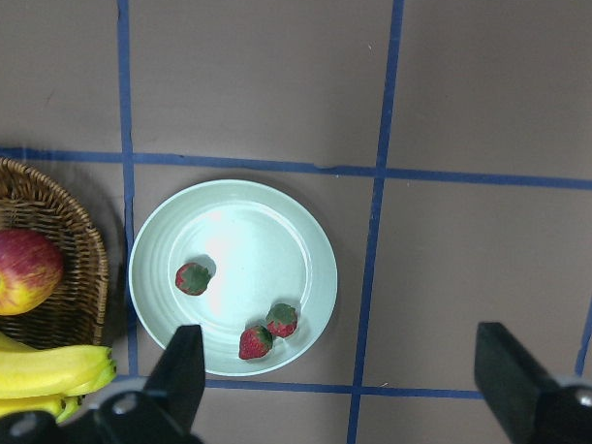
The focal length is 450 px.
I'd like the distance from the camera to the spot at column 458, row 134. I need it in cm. 42.2cm
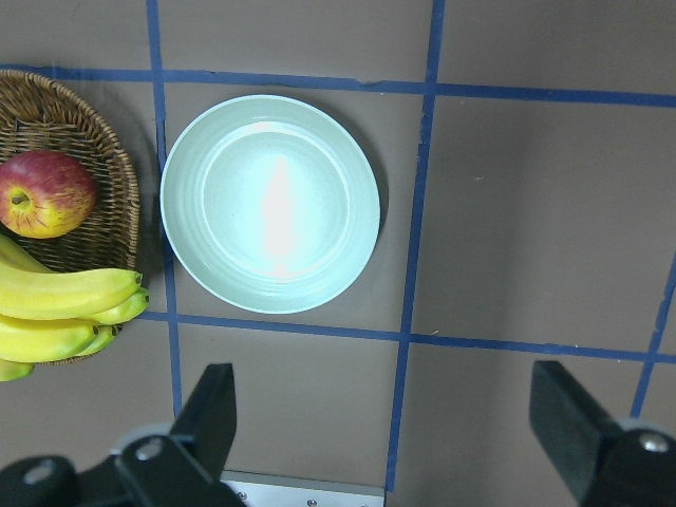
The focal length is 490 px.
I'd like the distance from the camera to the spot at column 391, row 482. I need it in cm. 55.0cm
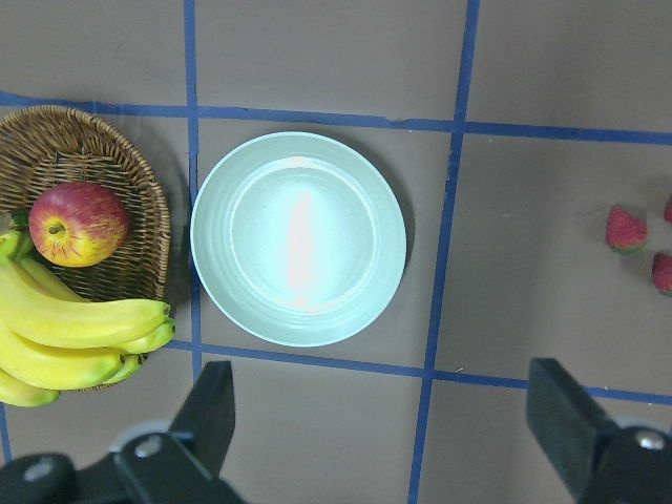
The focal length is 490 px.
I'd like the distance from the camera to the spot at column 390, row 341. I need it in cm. 48.0cm
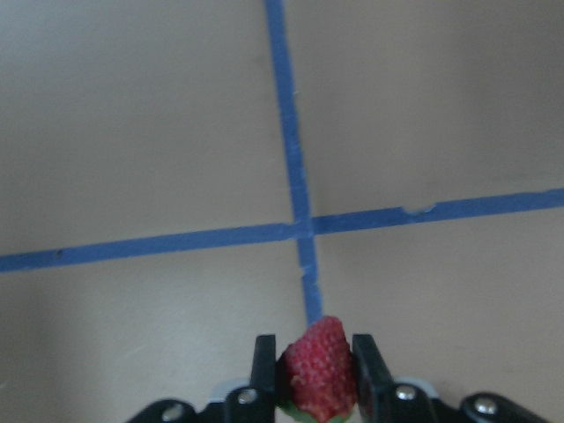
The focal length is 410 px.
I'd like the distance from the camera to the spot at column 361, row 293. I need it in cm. 22.4cm
